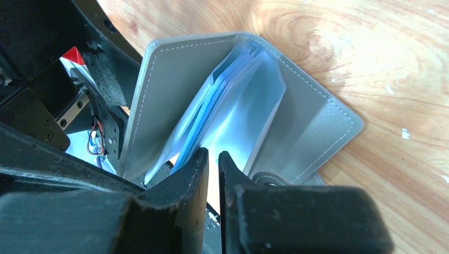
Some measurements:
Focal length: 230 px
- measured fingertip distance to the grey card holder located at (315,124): 6.5 cm.
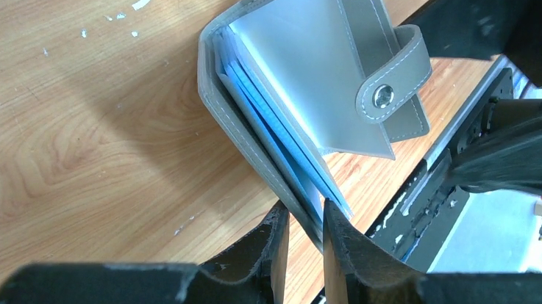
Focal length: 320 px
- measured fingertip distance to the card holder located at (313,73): 6.3 cm.
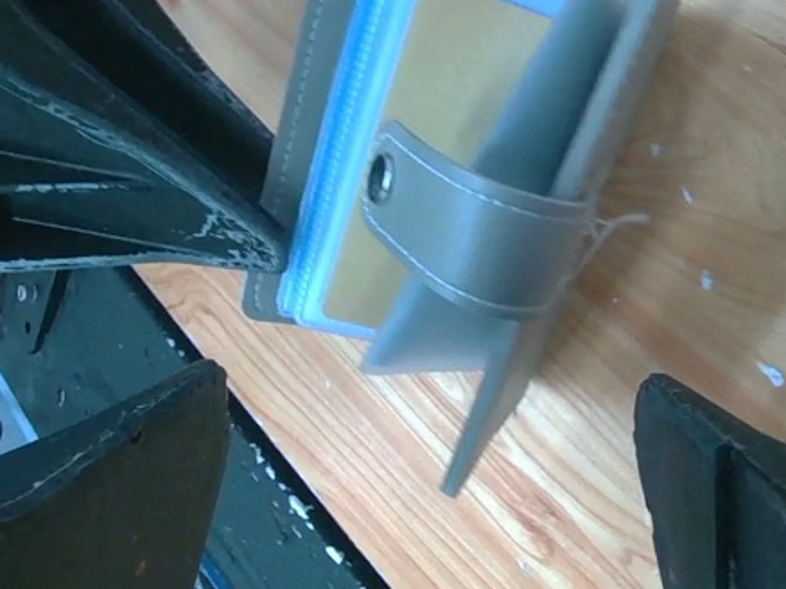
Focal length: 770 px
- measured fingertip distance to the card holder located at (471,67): 7.4 cm.
